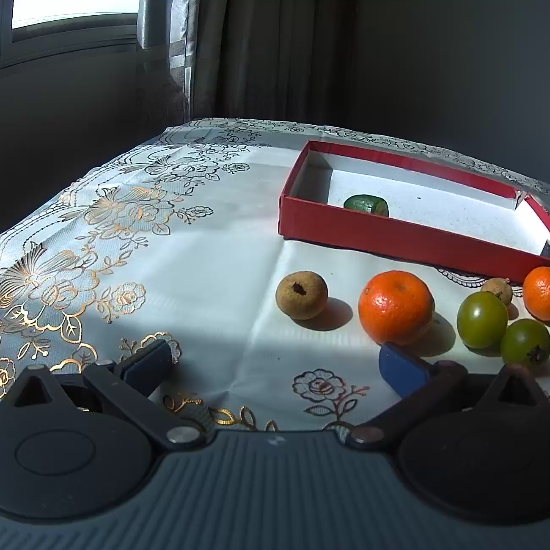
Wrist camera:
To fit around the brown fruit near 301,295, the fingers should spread 29 millimetres.
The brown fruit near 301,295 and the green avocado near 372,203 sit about 122 millimetres from each other.
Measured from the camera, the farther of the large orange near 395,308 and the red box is the red box.
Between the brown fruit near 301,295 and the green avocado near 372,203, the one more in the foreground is the brown fruit.
